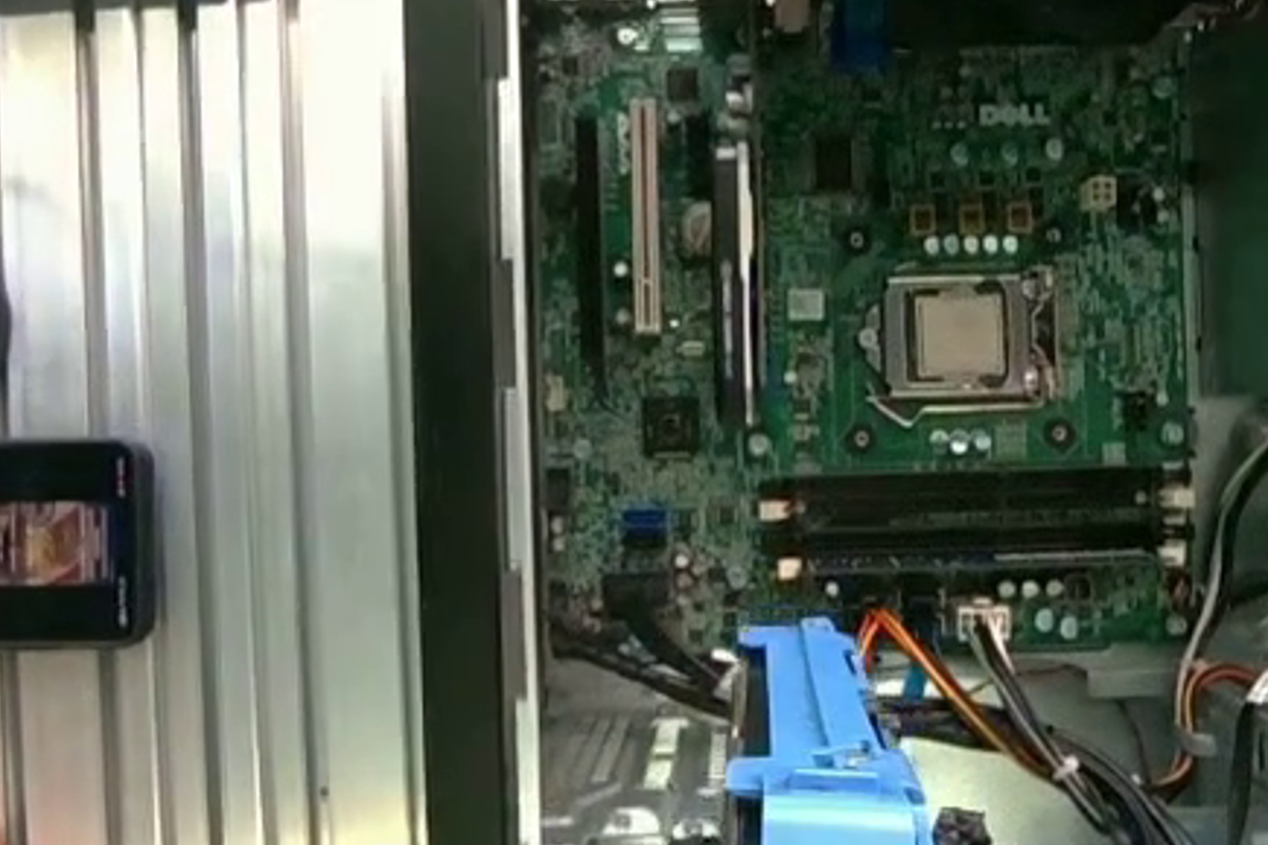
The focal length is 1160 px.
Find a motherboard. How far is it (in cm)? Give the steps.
Location: (861, 313)
Edges: (862, 56), (862, 604)
Apparent size = 604 − 56 = 548 px
Actual size ≈ 20.4 cm
Depth = focal length × actual size ÷ apparent size = 1160 × 20.4 ÷ 548 = 43.2 cm
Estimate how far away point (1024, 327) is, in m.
0.428
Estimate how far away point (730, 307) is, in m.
0.361
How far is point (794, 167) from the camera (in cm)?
43.2
